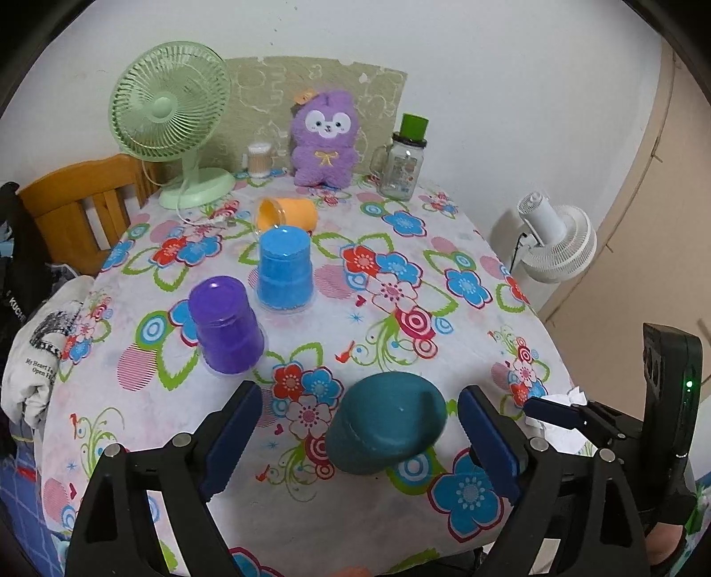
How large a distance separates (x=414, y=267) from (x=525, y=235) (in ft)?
1.747

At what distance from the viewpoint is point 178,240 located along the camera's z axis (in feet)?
1.187

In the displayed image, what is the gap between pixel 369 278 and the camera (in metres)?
0.366

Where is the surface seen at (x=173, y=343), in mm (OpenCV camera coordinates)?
(-205, 38, 252)

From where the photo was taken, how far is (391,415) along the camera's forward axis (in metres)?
0.137

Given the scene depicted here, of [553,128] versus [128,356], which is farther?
[553,128]

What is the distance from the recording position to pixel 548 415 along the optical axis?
0.179 meters

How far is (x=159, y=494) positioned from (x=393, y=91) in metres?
0.778

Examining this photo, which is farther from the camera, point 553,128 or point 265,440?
point 553,128

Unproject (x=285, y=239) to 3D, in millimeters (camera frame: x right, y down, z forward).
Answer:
(-74, -72, 267)

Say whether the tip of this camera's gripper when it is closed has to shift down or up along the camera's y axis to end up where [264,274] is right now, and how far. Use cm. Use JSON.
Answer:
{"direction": "up", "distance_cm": 7.2}

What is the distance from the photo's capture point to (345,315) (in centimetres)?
32.0

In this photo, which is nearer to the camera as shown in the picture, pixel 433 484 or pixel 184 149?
pixel 433 484

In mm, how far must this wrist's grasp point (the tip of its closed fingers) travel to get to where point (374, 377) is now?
23

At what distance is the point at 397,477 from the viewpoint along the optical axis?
20.7 centimetres

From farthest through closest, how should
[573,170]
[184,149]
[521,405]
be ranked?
[573,170] > [184,149] > [521,405]

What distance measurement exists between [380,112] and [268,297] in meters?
0.520

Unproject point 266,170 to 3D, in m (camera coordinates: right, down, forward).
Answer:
(-0.206, -0.317, 0.539)

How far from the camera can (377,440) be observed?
0.421ft

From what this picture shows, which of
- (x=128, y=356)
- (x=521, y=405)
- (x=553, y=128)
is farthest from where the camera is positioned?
(x=553, y=128)

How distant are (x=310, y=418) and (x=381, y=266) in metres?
0.237

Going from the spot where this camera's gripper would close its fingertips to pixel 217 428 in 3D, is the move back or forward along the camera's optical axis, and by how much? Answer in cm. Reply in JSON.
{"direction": "back", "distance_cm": 5.3}

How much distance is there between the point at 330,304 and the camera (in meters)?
0.328

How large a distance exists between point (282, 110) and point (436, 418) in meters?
0.634

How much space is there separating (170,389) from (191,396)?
0.085 feet

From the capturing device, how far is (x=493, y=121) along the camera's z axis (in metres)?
0.544

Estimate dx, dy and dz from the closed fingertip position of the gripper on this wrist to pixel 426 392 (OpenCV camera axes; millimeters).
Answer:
(40, 13, 18)
